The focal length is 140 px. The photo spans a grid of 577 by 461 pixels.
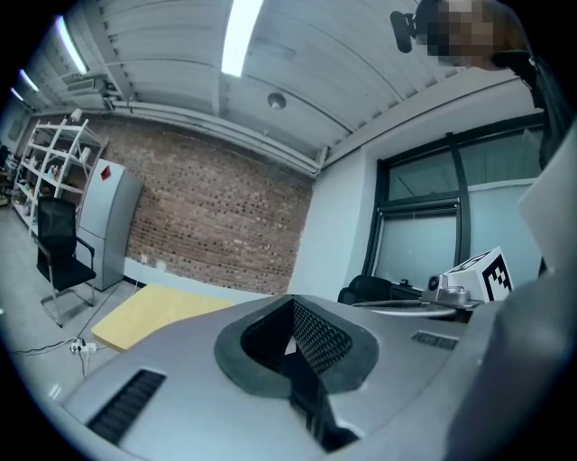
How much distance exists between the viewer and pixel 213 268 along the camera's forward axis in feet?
5.638

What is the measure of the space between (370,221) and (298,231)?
3.820 ft

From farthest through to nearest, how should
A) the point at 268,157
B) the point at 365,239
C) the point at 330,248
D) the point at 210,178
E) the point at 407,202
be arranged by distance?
the point at 268,157, the point at 210,178, the point at 330,248, the point at 365,239, the point at 407,202

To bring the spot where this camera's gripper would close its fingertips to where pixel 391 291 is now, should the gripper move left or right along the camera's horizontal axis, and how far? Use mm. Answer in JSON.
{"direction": "right", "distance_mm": 662}

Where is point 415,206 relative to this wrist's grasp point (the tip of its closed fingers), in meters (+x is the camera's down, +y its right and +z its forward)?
(-0.249, 1.136, 0.863)

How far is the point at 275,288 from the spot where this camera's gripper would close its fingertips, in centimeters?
219.1

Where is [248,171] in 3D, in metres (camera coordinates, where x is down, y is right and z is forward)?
(-0.858, -0.624, 1.928)

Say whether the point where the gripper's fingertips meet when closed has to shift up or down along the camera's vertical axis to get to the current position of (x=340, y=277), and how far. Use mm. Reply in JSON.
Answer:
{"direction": "down", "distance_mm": 446}

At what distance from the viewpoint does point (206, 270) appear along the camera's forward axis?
1679mm

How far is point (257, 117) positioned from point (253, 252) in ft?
6.544

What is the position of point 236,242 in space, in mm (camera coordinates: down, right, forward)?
(210, -754, 1861)

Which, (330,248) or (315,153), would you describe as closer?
(330,248)

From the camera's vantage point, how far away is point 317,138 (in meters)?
1.799

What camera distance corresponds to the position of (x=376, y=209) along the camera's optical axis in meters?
1.359

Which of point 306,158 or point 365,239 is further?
point 306,158

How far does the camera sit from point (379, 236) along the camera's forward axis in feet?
4.274

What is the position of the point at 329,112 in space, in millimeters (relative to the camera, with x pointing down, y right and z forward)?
(-1386, 475, 1297)

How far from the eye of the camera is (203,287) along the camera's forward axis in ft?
5.413

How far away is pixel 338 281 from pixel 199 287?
5.972 ft

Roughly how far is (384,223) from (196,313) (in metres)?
1.785

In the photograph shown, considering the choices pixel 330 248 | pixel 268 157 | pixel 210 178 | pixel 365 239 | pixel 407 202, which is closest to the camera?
pixel 407 202

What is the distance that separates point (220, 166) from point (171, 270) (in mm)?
1637

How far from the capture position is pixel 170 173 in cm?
147.4

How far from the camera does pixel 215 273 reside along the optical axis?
173.3cm

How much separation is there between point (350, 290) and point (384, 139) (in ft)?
5.155

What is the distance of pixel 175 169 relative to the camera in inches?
59.01
